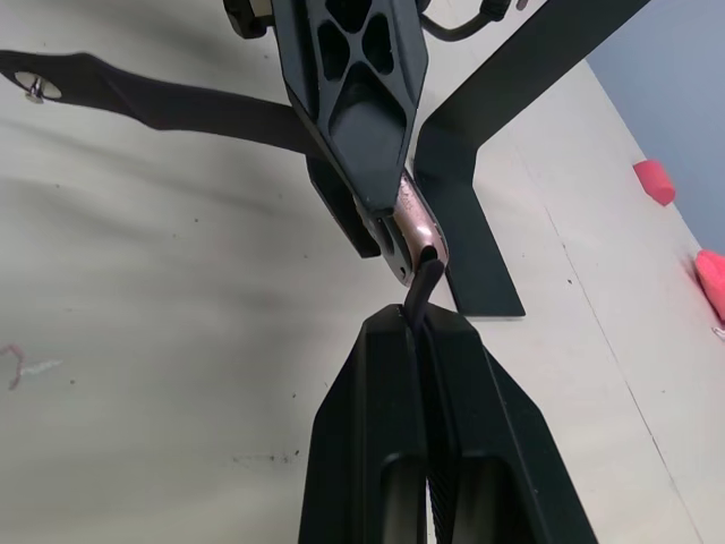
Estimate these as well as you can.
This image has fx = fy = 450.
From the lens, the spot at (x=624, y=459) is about 25 cm away.
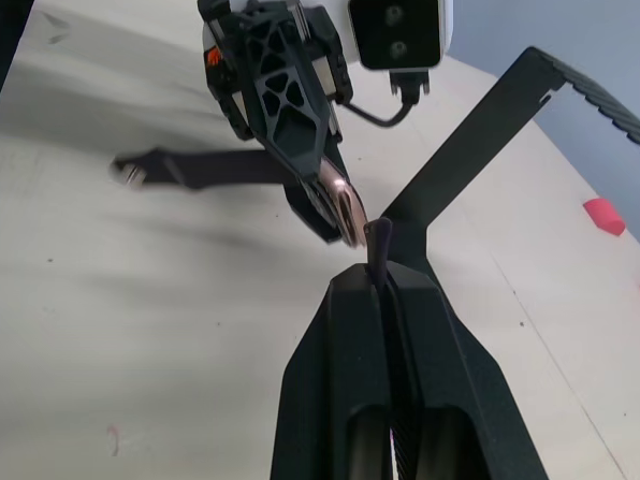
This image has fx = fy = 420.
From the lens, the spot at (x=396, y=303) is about 7 cm away.
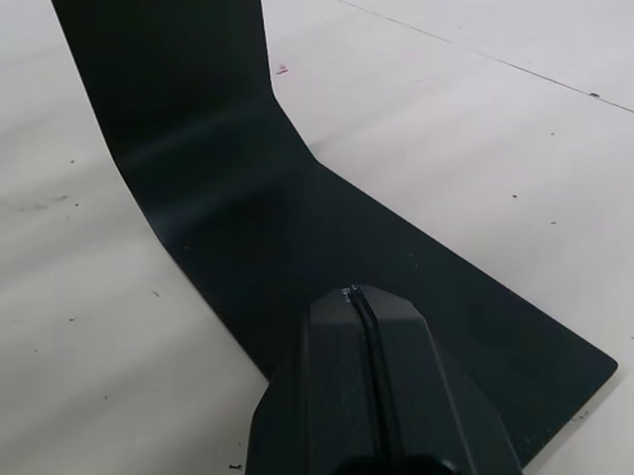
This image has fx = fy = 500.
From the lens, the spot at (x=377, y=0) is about 24 cm away.
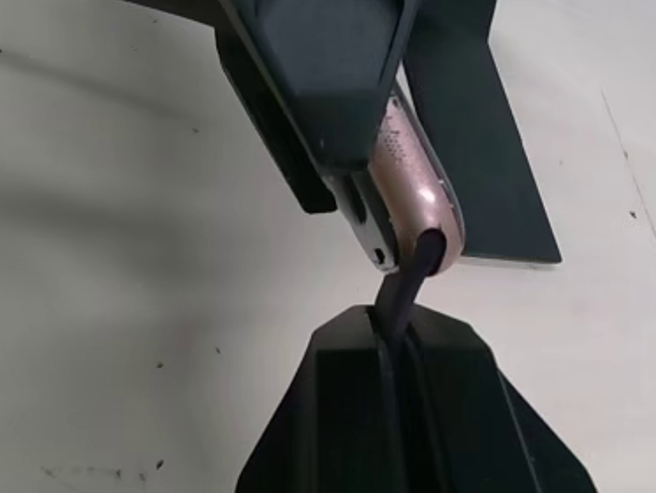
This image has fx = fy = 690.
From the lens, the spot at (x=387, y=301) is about 9 cm away.
